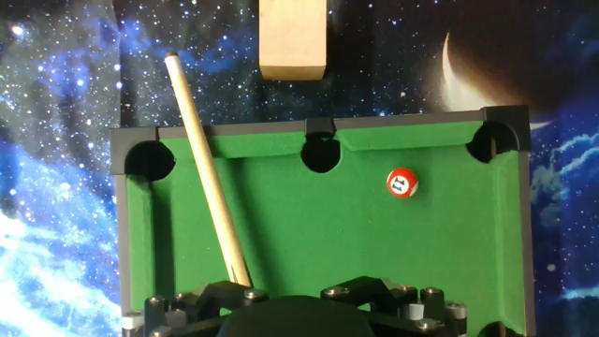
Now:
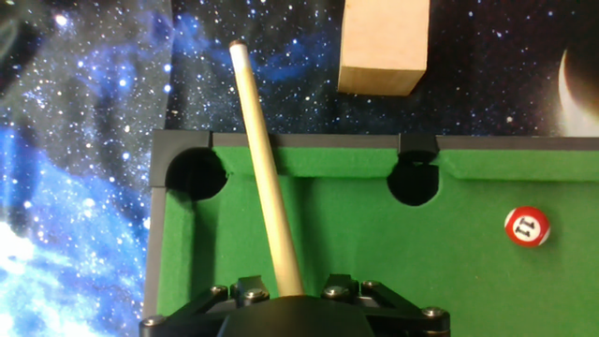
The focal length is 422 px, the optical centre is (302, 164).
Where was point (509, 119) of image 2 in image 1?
[403, 94]
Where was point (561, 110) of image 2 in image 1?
[444, 84]
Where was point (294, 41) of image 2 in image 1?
[224, 37]
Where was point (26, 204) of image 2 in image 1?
[12, 191]
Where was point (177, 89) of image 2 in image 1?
[127, 85]
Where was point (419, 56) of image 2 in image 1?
[320, 54]
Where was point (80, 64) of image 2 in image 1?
[41, 68]
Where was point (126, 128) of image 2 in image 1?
[88, 122]
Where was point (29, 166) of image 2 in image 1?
[9, 159]
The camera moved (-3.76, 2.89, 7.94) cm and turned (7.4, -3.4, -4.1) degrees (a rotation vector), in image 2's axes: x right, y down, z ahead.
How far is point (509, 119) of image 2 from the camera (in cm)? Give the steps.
In image 1: (403, 94)
Lens distortion: small
With the camera's turn undone = (403, 94) rotated by (-7.4, 3.4, 4.1) degrees = (431, 157)
Disparity in x = 431 - 509 = -78 px
Pixels from centre = 431 - 302 = 129 px
Depth = (focal length · move right - pixels from centre · move ahead) / disparity = (422 · (-3.76) - 129 · 7.94) / (-78) = (-1586.72 - 1024.26) / (-78) = -2610.98 / (-78) = 33.5 cm
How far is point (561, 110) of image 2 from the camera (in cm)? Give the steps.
In image 1: (444, 84)
Lens distortion: small
With the camera's turn undone = (444, 84) rotated by (-7.4, 3.4, 4.1) degrees = (474, 150)
Disparity in x = 474 - 561 = -87 px
Pixels from centre = 474 - 302 = 172 px
Depth = (focal length · move right - pixels from centre · move ahead) / disparity = (422 · (-3.76) - 172 · 7.94) / (-87) = (-1586.72 - 1365.68) / (-87) = -2952.4 / (-87) = 33.9 cm
